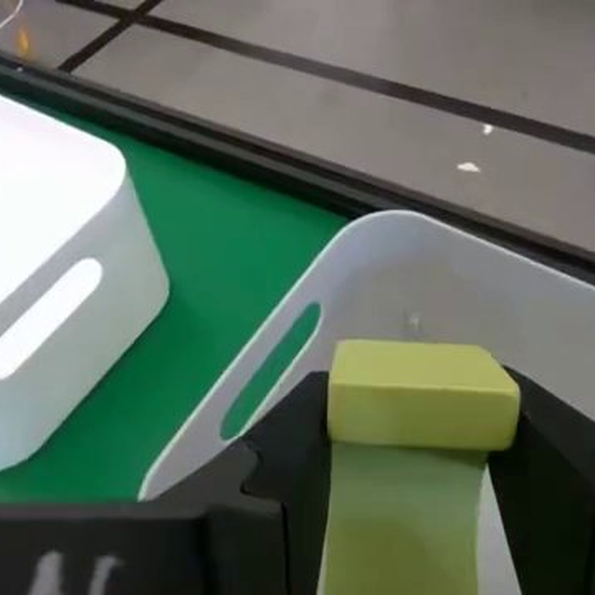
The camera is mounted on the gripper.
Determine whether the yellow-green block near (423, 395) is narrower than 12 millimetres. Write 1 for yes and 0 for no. 0
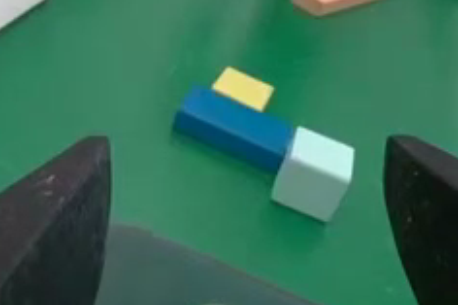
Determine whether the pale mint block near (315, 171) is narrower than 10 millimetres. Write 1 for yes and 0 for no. 0
